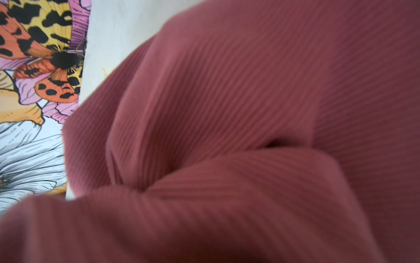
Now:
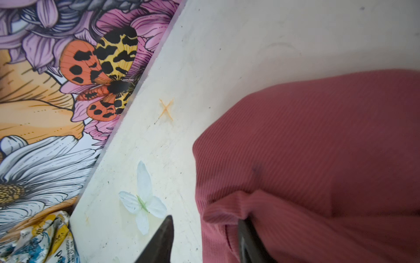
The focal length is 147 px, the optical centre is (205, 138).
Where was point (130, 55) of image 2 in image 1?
[64, 17]
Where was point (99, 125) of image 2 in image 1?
[59, 107]
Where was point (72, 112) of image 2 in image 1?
[17, 93]
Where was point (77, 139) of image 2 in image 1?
[39, 124]
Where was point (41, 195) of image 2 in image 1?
[24, 184]
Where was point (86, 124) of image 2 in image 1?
[42, 107]
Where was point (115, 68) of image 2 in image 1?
[51, 36]
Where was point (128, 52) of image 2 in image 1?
[59, 13]
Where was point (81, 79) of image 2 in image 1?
[9, 52]
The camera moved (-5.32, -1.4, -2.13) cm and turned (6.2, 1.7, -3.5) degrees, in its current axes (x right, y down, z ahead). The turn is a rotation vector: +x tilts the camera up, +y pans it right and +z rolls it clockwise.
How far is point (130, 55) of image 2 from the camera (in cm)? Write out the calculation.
In image 1: (64, 17)
Lens distortion: small, but non-square pixels can throw off triangulation
Estimated depth ≈ 18.8 cm
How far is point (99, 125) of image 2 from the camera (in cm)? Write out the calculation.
In image 1: (59, 107)
Lens distortion: small
Without the rotation = (59, 107) rotated by (-6.2, -1.7, 3.5) degrees = (55, 114)
Parallax in x = 55 - 99 = -44 px
Pixels from centre = 55 - 205 = -150 px
Depth = (focal length * move right - pixels from centre * move ahead) / parallax = (147 * (-5.32) - (-150) * (-2.13)) / (-44) = (-782.04 - 319.5) / (-44) = -1101.54 / (-44) = 25.0 cm
